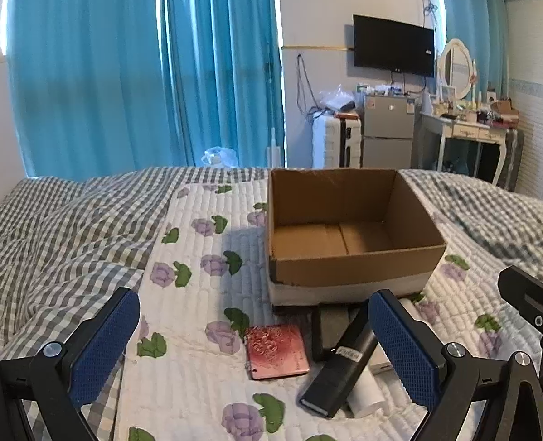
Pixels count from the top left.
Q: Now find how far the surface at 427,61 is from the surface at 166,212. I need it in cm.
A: 231.4 cm
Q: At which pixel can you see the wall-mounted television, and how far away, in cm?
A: 394,45, 170.3 cm
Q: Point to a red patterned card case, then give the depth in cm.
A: 278,352, 29.4 cm
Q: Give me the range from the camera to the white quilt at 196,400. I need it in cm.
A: 21.7 cm
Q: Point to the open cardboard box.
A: 355,264
